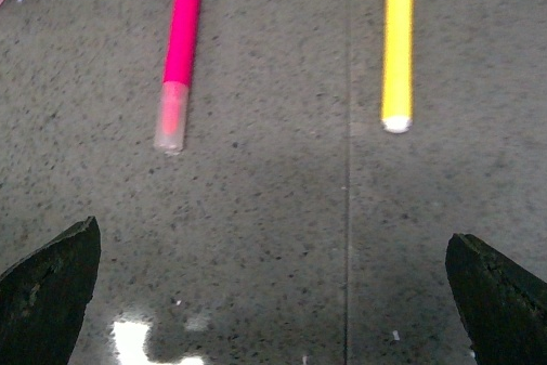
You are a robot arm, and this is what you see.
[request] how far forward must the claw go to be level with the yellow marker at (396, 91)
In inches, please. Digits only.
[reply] 5.6
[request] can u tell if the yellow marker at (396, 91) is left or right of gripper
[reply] right
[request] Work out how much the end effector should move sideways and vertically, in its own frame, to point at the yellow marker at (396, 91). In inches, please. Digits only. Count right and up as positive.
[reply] [3.1, -0.9]
